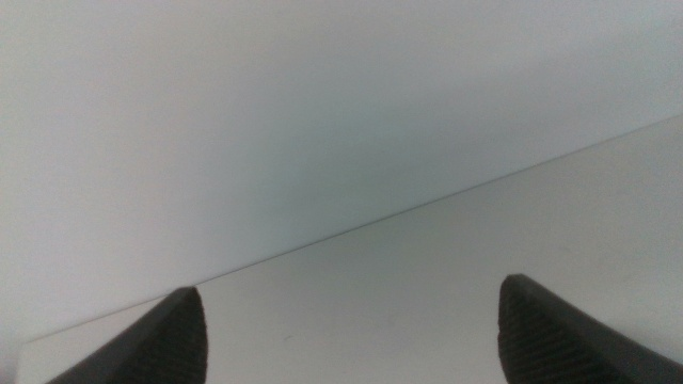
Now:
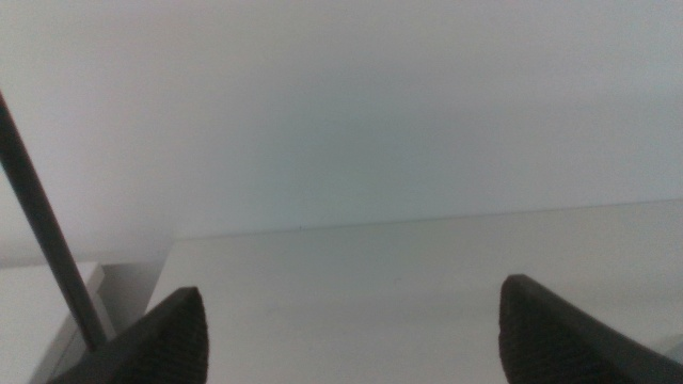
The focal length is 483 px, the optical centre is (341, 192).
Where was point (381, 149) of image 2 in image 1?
[239, 197]
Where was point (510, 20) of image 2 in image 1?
[348, 35]
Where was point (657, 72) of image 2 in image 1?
[510, 57]
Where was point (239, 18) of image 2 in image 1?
[10, 96]
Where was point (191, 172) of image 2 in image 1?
[14, 275]
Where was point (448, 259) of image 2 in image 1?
[337, 297]
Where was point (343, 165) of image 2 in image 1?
[200, 223]
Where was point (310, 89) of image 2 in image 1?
[133, 154]
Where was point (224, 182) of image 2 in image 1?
[61, 275]
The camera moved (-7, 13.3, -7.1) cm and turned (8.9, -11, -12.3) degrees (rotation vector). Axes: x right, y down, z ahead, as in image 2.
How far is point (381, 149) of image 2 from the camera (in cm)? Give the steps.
Match in image 1: (239, 197)
Lens distortion: small
Without the rotation = (239, 197) rotated by (-8.9, 11, 12.3) degrees = (325, 260)
Parallax in y = 260 - 149 = 111 px
Pixels from centre = 260 - 192 = 68 px
Depth = (focal length × move down - pixels from centre × move ahead) / parallax = (483 × 13.3 - 68 × (-7.1)) / 111 = (6423.9 - (-482.8)) / 111 = 6906.7 / 111 = 62.2 cm
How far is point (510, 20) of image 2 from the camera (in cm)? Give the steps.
Match in image 1: (348, 35)
Lens distortion: small
Without the rotation = (348, 35) rotated by (-8.9, 11, 12.3) degrees = (465, 126)
Parallax in y = 126 - 20 = 106 px
Pixels from centre = 126 - 192 = -66 px
Depth = (focal length × move down - pixels from centre × move ahead) / parallax = (483 × 13.3 - (-66) × (-7.1)) / 106 = (6423.9 - 468.6) / 106 = 5955.3 / 106 = 56.2 cm
